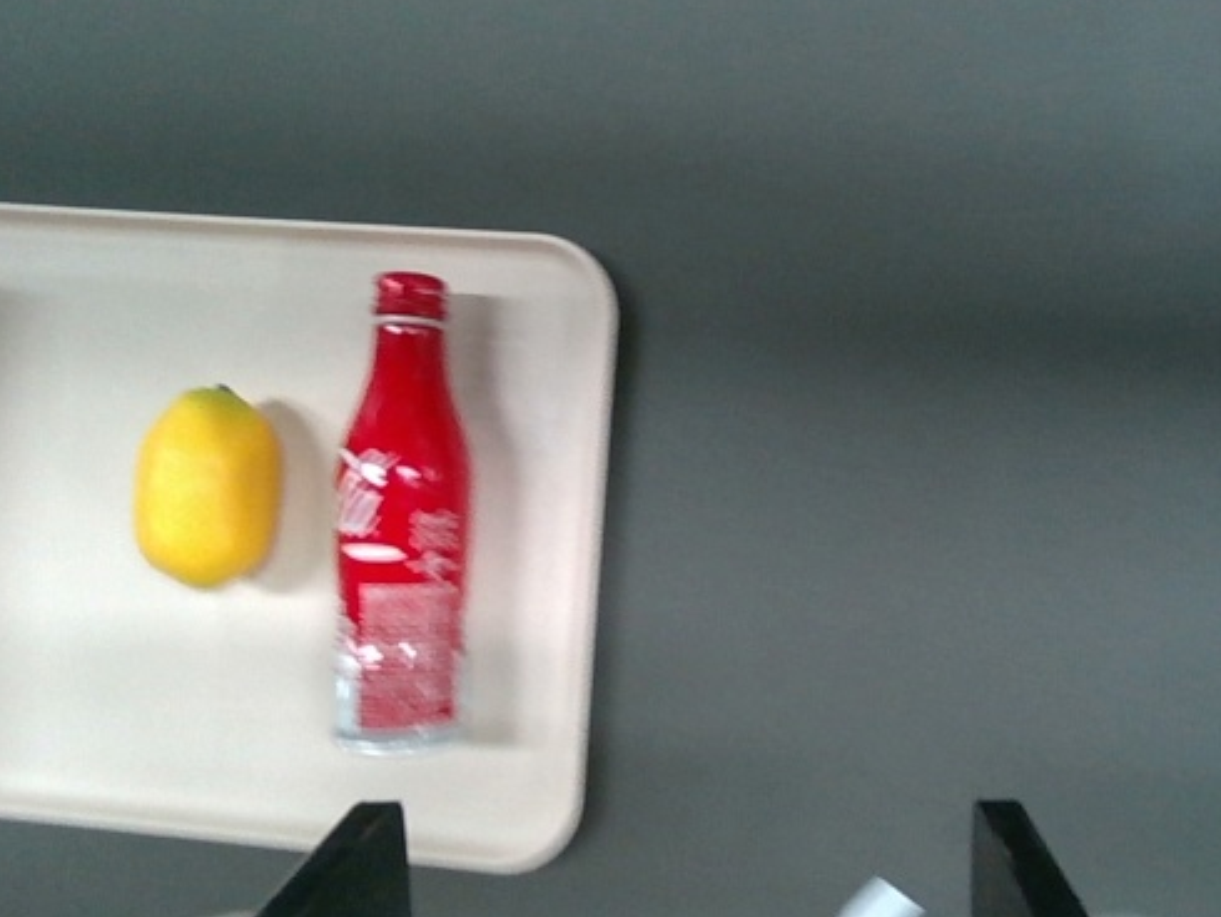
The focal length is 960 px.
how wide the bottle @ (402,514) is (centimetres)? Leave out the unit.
4.9
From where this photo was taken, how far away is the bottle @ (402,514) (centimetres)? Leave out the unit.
36.9
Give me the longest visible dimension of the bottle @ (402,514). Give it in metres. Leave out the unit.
0.183
